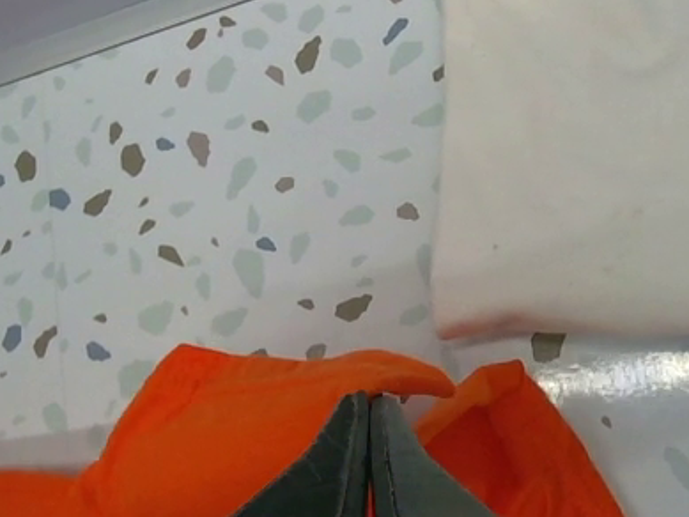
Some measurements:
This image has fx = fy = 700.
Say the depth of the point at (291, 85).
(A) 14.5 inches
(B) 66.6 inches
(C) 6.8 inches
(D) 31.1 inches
(A)
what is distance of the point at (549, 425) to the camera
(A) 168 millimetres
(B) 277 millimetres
(B)
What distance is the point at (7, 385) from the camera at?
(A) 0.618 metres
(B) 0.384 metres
(B)
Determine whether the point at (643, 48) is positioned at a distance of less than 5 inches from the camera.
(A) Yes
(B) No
(B)
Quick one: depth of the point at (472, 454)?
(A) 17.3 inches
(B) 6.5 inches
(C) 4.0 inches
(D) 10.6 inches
(D)
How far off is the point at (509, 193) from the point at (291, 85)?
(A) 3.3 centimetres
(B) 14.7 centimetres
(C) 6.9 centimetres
(B)
